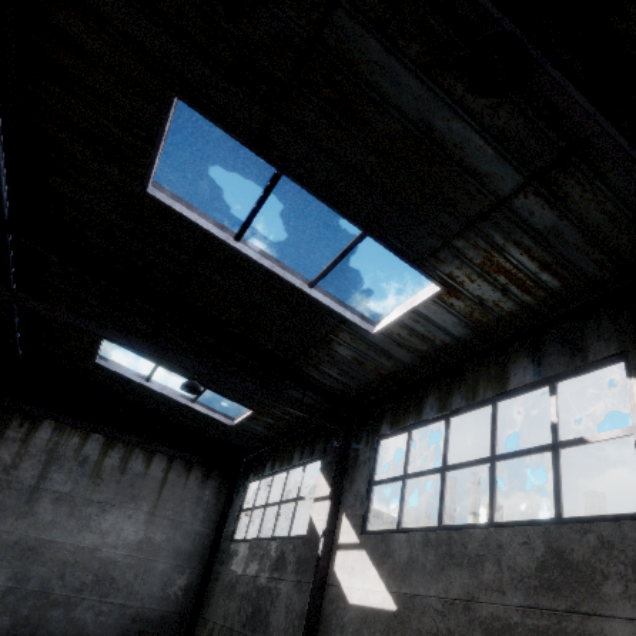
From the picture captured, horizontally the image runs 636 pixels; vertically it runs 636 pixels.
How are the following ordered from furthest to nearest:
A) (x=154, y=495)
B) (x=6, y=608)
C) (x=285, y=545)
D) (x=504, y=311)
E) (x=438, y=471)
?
(x=154, y=495)
(x=6, y=608)
(x=285, y=545)
(x=438, y=471)
(x=504, y=311)

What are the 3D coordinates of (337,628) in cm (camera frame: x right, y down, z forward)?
(37, 583, 799)

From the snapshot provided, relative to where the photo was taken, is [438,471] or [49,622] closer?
[438,471]

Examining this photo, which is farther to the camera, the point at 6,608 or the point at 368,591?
the point at 6,608

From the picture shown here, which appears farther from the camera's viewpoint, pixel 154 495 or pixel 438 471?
pixel 154 495

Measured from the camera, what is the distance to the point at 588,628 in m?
4.30

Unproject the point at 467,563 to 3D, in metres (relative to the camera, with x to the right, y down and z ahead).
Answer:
(2.16, 3.56, 6.07)

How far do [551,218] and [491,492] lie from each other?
3.92m

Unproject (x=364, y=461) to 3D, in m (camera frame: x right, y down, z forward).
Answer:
(1.05, 3.20, 9.74)

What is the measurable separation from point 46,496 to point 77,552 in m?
1.95

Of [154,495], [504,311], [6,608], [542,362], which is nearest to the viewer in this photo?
[542,362]

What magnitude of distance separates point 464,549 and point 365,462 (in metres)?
3.61

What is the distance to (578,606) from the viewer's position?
14.7 feet

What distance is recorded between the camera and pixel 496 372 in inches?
288

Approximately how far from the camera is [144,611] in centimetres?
1411

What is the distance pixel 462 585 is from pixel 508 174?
5.49 metres

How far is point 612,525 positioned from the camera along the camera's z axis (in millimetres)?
4579

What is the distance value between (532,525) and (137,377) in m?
11.8

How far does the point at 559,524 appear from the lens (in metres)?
5.19

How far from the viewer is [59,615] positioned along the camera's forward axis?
1321 centimetres

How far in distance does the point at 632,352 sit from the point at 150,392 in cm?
1312

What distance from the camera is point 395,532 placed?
25.7 feet

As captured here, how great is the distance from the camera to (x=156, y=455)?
16232 millimetres
